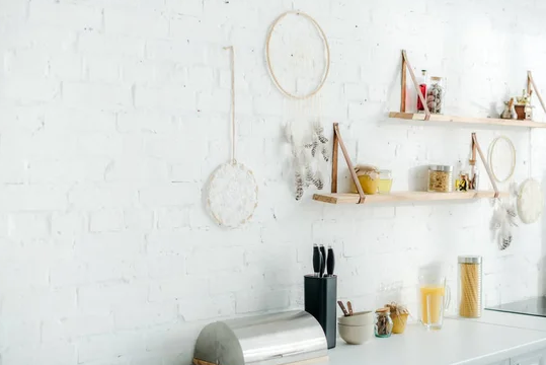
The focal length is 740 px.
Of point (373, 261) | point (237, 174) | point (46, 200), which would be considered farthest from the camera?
point (373, 261)

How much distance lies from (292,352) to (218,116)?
0.80m

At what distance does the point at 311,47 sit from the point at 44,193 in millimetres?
1165

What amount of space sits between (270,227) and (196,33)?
720 mm

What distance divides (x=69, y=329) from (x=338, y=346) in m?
0.99

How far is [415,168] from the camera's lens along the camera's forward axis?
316 cm

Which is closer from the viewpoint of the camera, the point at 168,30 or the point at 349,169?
the point at 168,30

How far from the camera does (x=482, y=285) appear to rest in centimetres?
344

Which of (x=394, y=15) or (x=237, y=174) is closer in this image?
(x=237, y=174)

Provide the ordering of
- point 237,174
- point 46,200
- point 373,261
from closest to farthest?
point 46,200
point 237,174
point 373,261

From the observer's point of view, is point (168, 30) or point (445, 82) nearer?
point (168, 30)

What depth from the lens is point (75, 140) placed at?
2.12m

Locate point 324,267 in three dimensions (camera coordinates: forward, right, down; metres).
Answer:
(2.61, 0.18, 0.30)

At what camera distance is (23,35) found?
6.60 ft

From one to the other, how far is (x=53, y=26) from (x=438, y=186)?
1.74m

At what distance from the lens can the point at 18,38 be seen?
2.00 m

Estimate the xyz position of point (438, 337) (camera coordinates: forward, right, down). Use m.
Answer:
(2.80, 0.63, 0.59)

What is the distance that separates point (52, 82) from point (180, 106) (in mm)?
437

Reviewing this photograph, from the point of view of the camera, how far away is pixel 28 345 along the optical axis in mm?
2022

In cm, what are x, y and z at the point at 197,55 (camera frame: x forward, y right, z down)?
(240, -25, -41)

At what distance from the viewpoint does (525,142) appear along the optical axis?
374 centimetres

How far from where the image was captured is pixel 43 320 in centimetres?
205

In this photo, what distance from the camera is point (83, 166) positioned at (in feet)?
7.00
